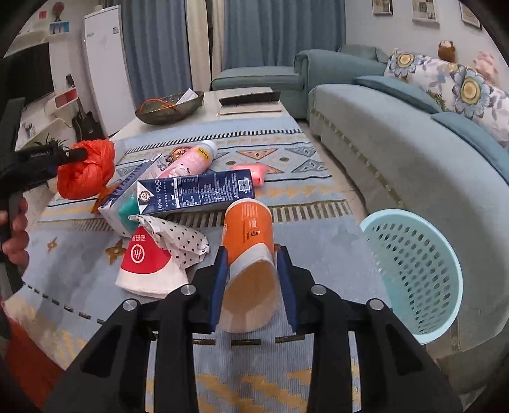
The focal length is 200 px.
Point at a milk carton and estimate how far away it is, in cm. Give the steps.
Position in the image: (194, 194)
Endpoints: (194, 175), (197, 211)
Span in pixels = sqrt((197 - 194)^2 + (211 - 175)^2) = 36 px
Physical span ≈ 4.0 cm
Distance from the camera = focal length * physical span / span in pixels = 200 * 4.0 / 36 = 22.2 cm
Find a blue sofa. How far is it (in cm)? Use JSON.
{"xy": [398, 152], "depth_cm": 50.5}
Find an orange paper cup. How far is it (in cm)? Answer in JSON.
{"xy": [250, 254], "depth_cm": 11.7}
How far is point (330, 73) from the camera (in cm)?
106.1
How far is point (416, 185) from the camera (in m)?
0.44
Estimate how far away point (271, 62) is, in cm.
191.9
